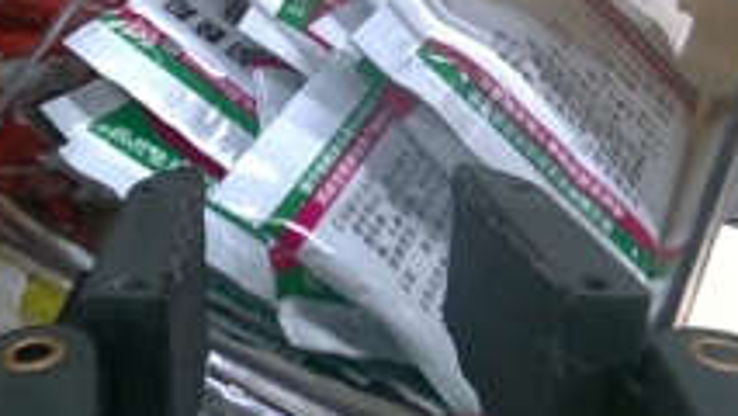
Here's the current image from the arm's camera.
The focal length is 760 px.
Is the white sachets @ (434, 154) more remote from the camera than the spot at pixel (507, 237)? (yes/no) yes
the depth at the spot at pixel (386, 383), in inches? Close to 5 in.
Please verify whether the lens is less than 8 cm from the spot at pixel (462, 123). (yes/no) no
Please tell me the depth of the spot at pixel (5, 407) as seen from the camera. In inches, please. Somewhere near 2 in.
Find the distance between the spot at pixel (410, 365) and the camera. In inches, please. About 5 in from the camera.
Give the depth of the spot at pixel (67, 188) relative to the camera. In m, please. That's 0.16 m.
